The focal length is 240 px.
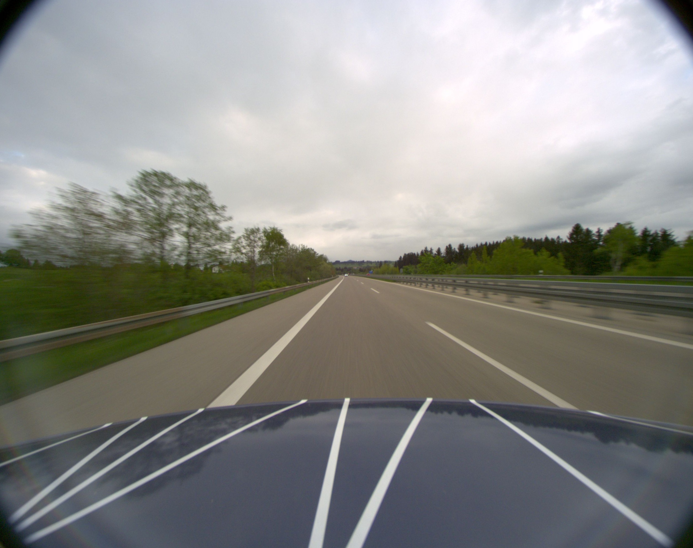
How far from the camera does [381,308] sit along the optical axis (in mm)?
11066

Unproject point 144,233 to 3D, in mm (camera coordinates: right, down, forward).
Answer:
(-14596, -3090, 17484)

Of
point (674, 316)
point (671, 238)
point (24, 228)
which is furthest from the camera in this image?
point (671, 238)

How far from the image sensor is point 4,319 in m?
7.64

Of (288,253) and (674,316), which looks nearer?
(674,316)

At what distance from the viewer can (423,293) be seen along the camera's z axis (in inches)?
691

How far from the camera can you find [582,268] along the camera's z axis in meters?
77.1

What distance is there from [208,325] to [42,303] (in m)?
6.62

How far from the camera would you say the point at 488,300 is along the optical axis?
1235 cm

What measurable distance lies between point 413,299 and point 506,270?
1676 inches

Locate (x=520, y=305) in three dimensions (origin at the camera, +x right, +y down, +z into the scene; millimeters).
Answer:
(7570, 1259, 10642)

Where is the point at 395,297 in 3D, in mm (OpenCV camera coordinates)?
(3060, 1318, 15781)

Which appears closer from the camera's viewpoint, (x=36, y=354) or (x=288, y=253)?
(x=36, y=354)

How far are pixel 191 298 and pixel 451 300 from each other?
58.5 ft

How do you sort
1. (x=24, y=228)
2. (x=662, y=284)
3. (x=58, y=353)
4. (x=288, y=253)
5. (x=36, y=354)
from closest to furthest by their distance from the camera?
(x=36, y=354), (x=58, y=353), (x=24, y=228), (x=662, y=284), (x=288, y=253)

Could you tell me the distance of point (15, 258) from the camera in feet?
47.7

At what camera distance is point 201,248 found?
19.9 meters

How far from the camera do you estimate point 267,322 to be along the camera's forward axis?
29.2 feet

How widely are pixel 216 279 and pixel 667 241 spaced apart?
114381mm

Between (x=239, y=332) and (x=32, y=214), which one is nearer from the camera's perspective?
(x=239, y=332)

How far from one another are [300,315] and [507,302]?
32.5ft

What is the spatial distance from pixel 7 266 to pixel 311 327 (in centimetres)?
2031

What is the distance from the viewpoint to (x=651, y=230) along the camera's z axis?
237ft
